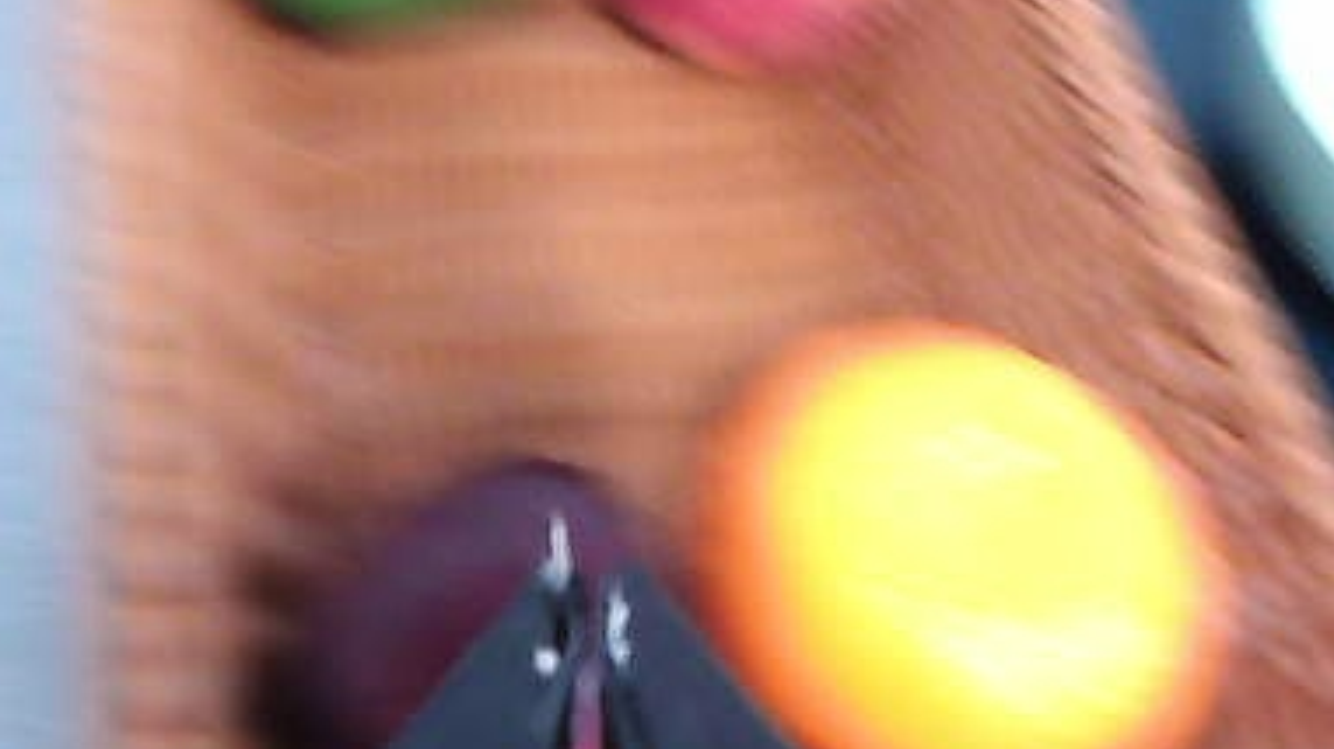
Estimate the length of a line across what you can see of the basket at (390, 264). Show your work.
Real size ≈ 20.1 cm
Edge pixels: (89, 338), (1257, 288)
Size in pixels = √((1257 − 89)² + (338 − 288)²) = 1169 px
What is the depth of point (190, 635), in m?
0.228
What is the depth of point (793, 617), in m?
0.243
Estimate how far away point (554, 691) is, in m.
0.104
